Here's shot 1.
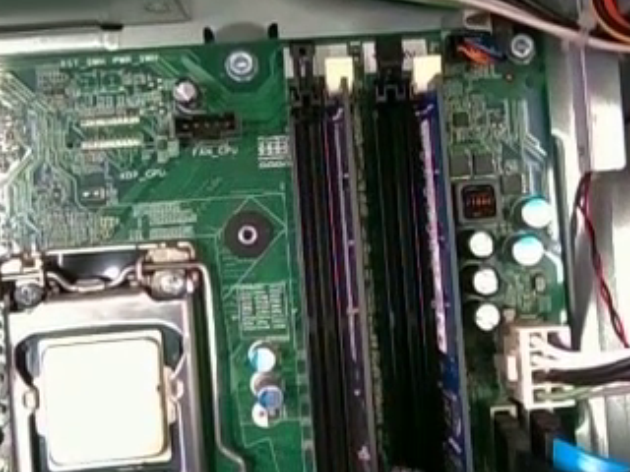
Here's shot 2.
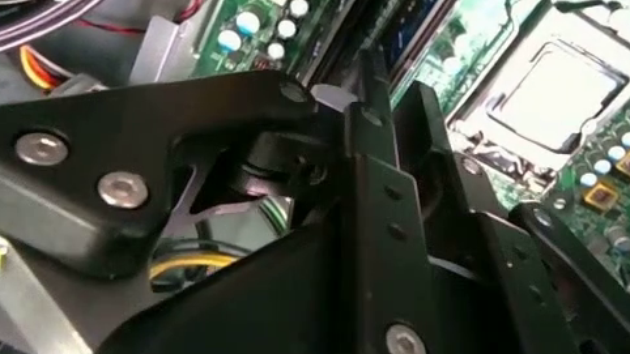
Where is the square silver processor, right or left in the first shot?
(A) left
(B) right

A

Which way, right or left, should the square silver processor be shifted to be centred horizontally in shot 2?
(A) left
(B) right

A

